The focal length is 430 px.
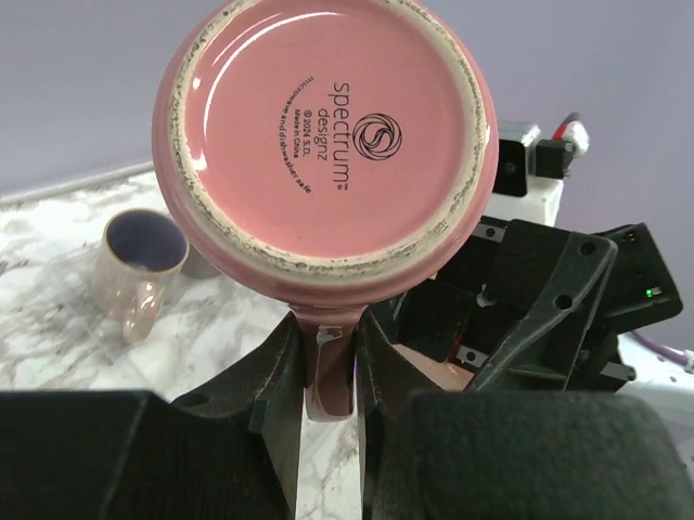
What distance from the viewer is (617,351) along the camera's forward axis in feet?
1.123

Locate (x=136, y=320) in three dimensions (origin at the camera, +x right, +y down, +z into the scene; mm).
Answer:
(-233, 60, 460)

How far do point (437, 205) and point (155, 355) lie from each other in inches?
19.58

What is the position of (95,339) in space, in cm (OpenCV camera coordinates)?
(-29.0, 8.5, 47.9)

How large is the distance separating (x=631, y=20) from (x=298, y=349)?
0.685 metres

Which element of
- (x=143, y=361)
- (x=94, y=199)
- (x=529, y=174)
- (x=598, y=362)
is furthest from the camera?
(x=94, y=199)

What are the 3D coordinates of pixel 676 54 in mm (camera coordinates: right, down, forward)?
(426, -276, 551)

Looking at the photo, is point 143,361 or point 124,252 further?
point 143,361

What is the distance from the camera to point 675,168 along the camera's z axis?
1.970ft

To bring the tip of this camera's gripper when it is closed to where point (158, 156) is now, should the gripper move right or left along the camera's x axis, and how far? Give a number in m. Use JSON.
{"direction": "left", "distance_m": 0.037}

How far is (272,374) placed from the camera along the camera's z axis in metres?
0.089

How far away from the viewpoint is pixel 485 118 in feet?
0.327

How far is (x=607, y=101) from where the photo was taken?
0.610 meters

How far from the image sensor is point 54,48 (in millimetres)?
417

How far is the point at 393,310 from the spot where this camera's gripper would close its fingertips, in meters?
0.125

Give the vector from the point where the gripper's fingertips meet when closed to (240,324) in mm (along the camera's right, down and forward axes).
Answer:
(-149, 65, 449)

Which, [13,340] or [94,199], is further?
[94,199]

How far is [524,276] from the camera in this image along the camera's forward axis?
24.7 centimetres

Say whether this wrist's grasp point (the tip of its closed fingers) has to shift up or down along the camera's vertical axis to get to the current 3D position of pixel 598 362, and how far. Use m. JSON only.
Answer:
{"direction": "down", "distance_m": 0.056}

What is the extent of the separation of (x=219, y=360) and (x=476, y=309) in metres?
0.389

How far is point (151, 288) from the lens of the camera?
17.36 inches

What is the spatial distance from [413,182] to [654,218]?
0.704 meters

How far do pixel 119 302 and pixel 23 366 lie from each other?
106 millimetres

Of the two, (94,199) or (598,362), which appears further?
(94,199)

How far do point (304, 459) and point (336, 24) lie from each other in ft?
1.771

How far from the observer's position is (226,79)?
100 millimetres

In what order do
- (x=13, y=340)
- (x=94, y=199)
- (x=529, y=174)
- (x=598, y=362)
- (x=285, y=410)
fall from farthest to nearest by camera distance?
(x=94, y=199), (x=13, y=340), (x=598, y=362), (x=529, y=174), (x=285, y=410)
